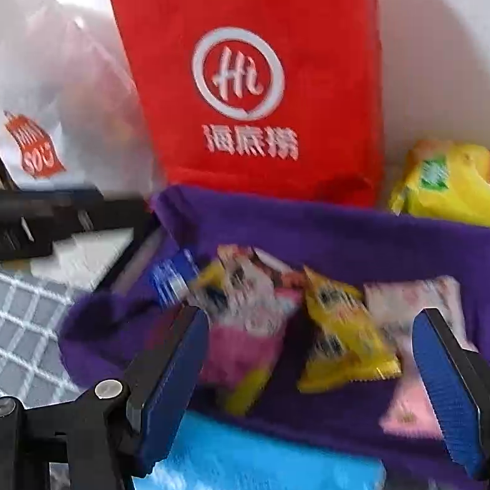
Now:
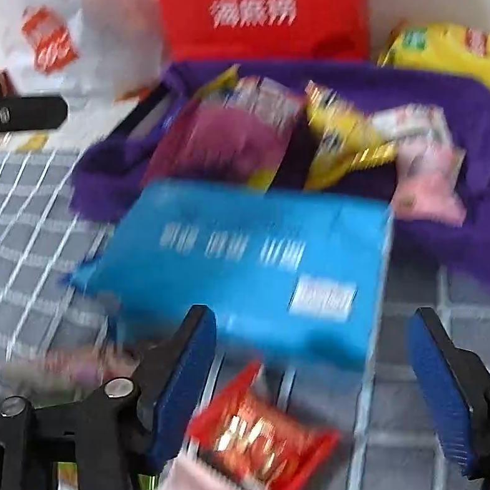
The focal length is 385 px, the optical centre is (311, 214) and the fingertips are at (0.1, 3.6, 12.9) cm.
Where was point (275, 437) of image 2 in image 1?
out of view
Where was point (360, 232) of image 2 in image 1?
out of view
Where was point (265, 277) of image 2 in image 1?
out of view
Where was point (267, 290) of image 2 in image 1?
out of view
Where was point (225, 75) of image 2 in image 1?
[214, 267]
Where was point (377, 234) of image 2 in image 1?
out of view
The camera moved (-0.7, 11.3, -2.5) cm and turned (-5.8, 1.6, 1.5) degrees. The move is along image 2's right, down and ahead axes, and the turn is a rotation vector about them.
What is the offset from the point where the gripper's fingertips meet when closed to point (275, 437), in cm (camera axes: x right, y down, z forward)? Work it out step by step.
Same point in image 1: out of view, so can't triangulate
Depth ≈ 15.8 cm
Right of the camera ≈ -1.7 cm
Down from the camera ≈ 10.4 cm
Offset = (right, down, depth) − fingertips = (-1.7, 10.4, 15.8) − (0.1, 3.6, 12.9) = (-1.8, 6.8, 2.9) cm
Would closing now pinch that exact spot? no
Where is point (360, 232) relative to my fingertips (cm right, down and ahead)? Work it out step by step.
Same point in image 1: out of view, so can't triangulate
Depth ≈ 18.9 cm
Right of the camera = (x − centre x) × depth ÷ focal length = (360 − 311) × 18.9 ÷ 385 = 2.4 cm
Down from the camera = (y − centre y) × depth ÷ focal length = (232 − 214) × 18.9 ÷ 385 = 0.9 cm
Offset = (right, down, depth) − fingertips = (2.4, 0.9, 18.9) − (0.1, 3.6, 12.9) = (2.3, -2.7, 6.0) cm
Would closing now pinch that exact spot? no
